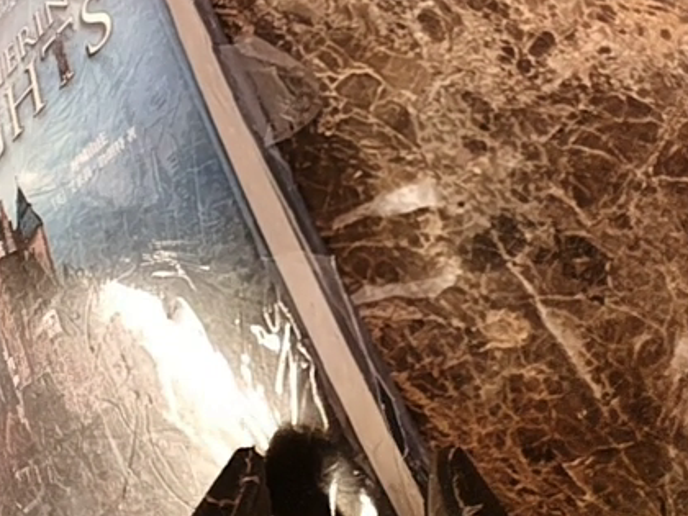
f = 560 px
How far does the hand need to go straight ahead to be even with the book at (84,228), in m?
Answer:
Roughly 0.04 m.
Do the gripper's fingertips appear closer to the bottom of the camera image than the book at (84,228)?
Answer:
Yes.
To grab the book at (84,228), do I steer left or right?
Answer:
Left.
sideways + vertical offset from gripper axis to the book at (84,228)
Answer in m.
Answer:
Left: 0.06 m, up: 0.03 m.
